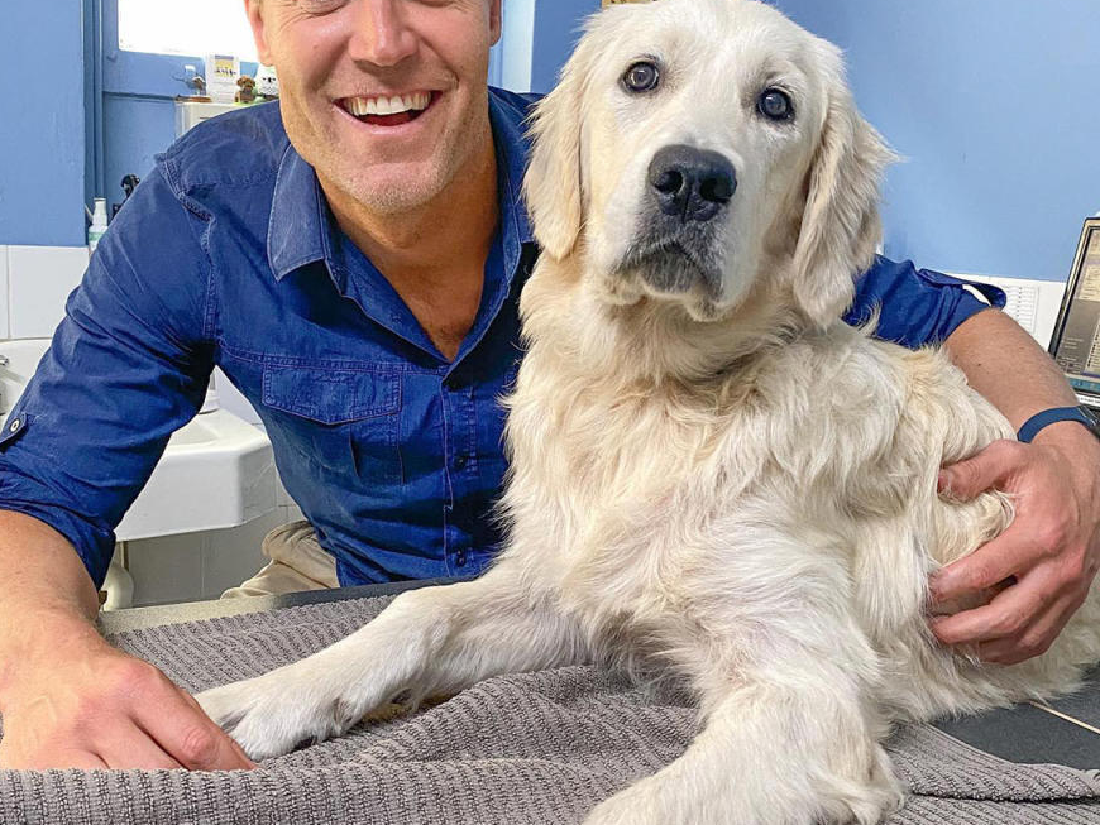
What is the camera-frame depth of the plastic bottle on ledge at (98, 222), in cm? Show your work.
Edges: (97, 198), (92, 252)
Physical size across the view ≈ 11.3 cm
Apparent size = √((97 - 92)² + (252 - 198)²) = 54 px
Focal length ≈ 1170 px
Distance from the camera = focal length × physical size / apparent size = 1170 × 11.3 / 54 = 244.8 cm
